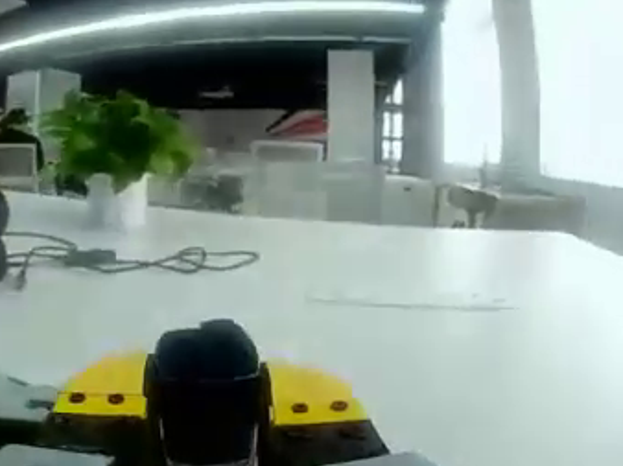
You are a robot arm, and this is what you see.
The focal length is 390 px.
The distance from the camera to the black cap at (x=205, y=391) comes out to 0.09 meters.
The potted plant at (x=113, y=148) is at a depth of 0.73 meters.
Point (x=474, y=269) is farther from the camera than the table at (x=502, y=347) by 0.29 meters.
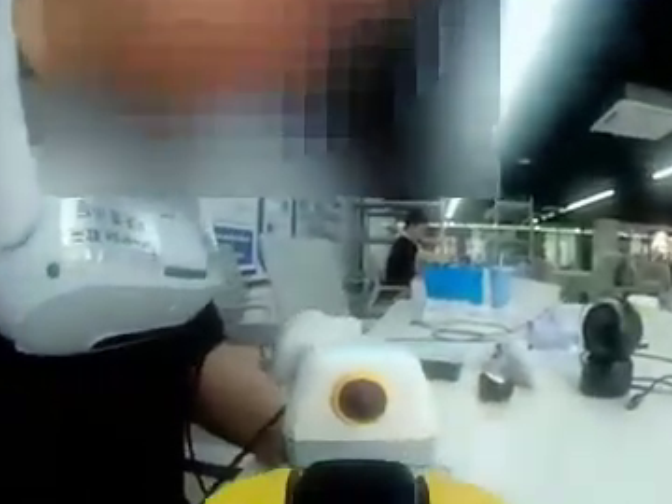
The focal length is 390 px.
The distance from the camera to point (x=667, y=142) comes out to 3.35 meters.
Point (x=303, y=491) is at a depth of 0.08 meters.
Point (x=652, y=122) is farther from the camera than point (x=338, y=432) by 2.88 meters.
